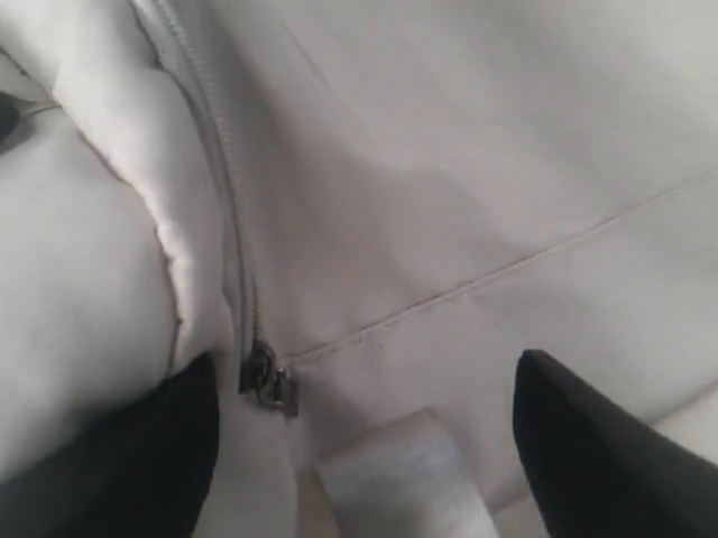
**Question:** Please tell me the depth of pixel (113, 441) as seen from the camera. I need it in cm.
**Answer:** roughly 8.1 cm

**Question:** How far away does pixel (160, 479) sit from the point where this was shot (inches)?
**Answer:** roughly 3.5 in

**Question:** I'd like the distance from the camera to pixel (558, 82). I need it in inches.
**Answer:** roughly 10.2 in

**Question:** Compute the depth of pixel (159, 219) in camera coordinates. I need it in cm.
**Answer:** roughly 10.4 cm

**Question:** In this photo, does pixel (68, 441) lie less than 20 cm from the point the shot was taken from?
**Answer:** yes

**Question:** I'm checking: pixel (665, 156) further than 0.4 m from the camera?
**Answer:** no

